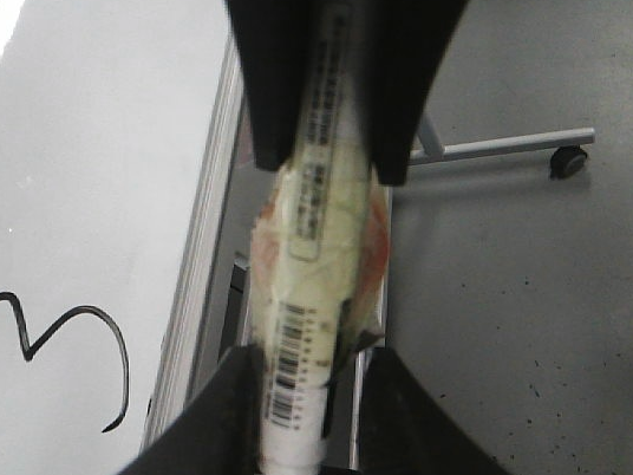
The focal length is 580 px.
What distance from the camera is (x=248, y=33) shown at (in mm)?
88

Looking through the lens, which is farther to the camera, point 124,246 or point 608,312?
point 608,312

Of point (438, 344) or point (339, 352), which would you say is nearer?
point (339, 352)

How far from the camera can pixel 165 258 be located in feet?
1.10

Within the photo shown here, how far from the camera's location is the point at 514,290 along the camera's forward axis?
108.7cm

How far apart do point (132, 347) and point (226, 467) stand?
24.8 cm

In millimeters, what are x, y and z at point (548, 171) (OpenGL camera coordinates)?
(453, 128, -1147)

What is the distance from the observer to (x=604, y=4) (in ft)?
4.07

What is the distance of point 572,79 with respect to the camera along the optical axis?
120.2 cm

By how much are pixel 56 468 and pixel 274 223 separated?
9.30 inches

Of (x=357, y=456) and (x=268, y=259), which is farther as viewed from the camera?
(x=357, y=456)

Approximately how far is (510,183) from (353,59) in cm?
114.5

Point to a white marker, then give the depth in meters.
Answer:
[314,260], 0.101 meters

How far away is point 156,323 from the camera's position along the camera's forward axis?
1.063 feet

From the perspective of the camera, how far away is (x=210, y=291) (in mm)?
349

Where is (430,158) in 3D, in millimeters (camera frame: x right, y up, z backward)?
(236, 163, -1207)

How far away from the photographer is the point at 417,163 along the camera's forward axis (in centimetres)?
123.4

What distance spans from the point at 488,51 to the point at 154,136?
112.9cm
